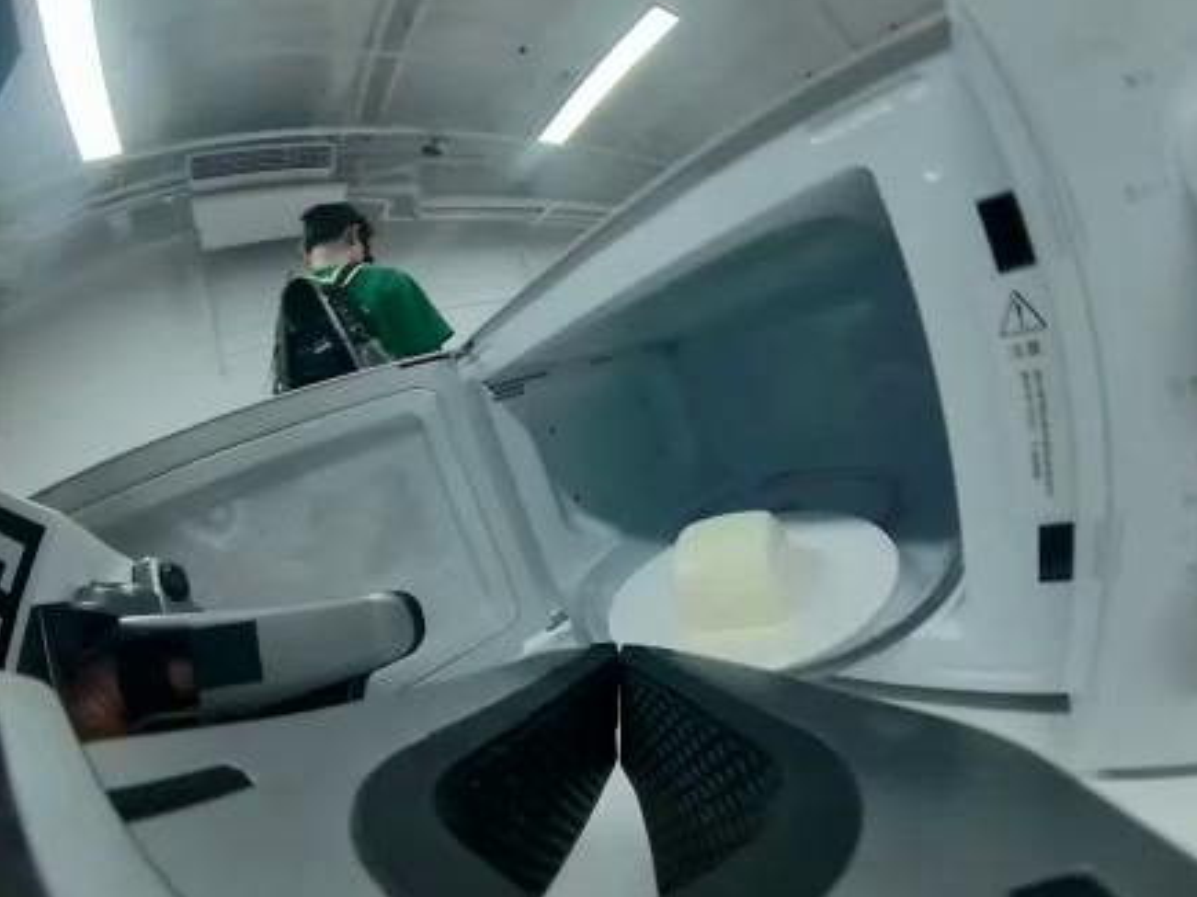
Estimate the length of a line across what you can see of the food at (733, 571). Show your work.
Physical span ~ 5.5 cm
Endpoints: (674, 571), (790, 571)
Span in pixels = 790 - 674 = 116 px
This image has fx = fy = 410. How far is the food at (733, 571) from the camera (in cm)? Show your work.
Distance = focal length * physical span / span in pixels = 410 * 5.5 / 116 = 19.4 cm
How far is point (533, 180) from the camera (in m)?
3.466
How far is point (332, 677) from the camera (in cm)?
10.7
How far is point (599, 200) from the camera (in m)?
3.995
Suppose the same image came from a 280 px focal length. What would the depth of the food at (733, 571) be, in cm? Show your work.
Distance = focal length * physical span / span in pixels = 280 * 5.5 / 116 = 13.3 cm
